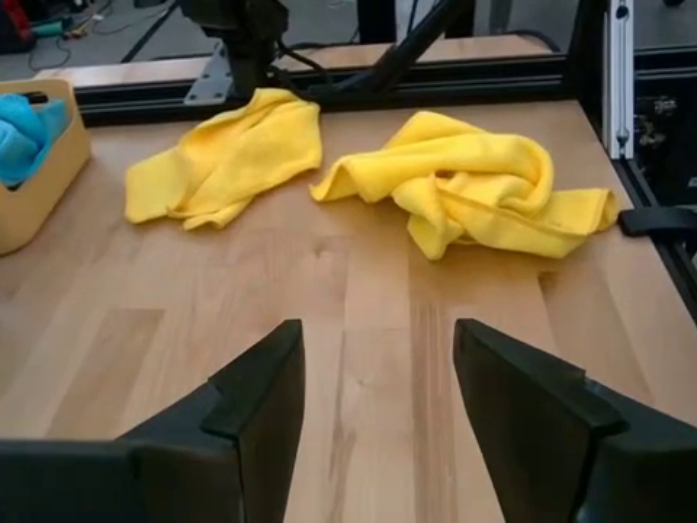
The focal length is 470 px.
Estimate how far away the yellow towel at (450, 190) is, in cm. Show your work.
Real size ≈ 20.4 cm
Opposite edges: (338, 161), (598, 230)
Size in pixels = √((598 - 338)² + (230 - 161)²) = 269 px
Depth = focal length · real size / size in pixels = 470 · 20.4 / 269 = 35.6 cm
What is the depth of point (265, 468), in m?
0.073
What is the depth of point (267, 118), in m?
0.473
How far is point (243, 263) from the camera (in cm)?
39.1
